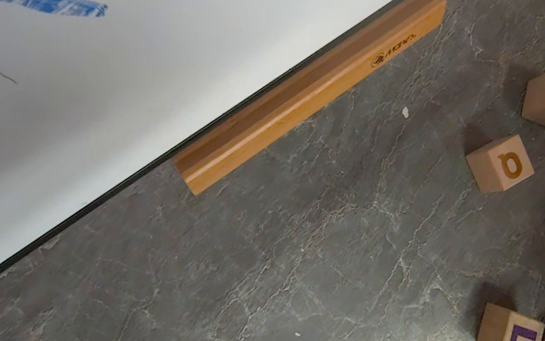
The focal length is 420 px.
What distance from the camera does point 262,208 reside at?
297mm

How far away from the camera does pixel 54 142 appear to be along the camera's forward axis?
0.192 m

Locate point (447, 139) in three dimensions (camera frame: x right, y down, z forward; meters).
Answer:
(0.137, -0.023, 0.315)

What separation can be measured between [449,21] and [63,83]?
0.278 meters

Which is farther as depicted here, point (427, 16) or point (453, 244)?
point (453, 244)

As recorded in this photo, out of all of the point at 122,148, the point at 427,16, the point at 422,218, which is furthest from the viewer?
the point at 422,218

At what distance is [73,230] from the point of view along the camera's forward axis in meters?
0.284

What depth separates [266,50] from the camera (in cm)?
22.7

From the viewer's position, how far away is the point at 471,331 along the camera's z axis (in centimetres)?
30.3

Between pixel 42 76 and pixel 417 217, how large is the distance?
0.809 ft

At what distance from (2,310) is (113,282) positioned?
0.063 m

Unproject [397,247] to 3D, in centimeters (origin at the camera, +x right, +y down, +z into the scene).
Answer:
(9.4, 5.4, 30.4)

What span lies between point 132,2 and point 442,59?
0.794 feet

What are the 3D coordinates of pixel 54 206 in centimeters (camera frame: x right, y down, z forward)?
(-10.3, 1.7, 22.0)

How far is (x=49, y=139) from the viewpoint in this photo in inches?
7.46

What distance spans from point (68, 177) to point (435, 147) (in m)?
0.243

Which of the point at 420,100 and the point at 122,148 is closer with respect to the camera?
the point at 122,148

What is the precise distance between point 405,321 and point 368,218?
0.249 feet

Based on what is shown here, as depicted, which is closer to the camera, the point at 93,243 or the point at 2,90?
the point at 2,90

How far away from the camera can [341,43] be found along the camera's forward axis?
260 mm

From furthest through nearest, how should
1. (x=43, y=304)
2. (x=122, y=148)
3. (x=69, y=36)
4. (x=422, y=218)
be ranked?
(x=422, y=218), (x=43, y=304), (x=122, y=148), (x=69, y=36)

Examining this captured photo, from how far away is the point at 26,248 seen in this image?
0.230 metres

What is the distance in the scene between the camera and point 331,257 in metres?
0.298
